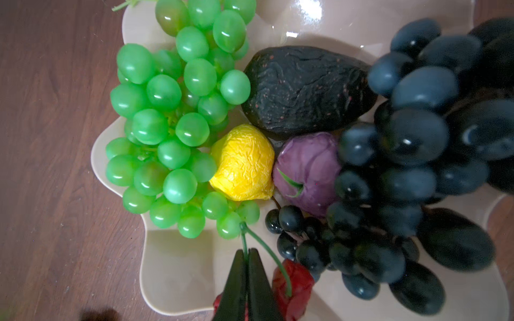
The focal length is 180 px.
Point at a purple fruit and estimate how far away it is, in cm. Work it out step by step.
Location: (308, 169)
Edges: (302, 210), (311, 134)
Apparent span = √((311 − 302)² + (210 − 134)²) = 77 px
Physical span ≈ 4.6 cm
Distance from the camera = focal length × physical span ÷ apparent span = 180 × 4.6 ÷ 77 = 10.8 cm
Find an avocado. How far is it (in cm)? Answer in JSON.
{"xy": [303, 91], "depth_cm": 10.5}
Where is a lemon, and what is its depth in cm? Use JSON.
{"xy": [243, 164], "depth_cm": 11.8}
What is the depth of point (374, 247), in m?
0.076
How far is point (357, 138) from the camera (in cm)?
7.5
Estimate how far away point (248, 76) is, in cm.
11.5
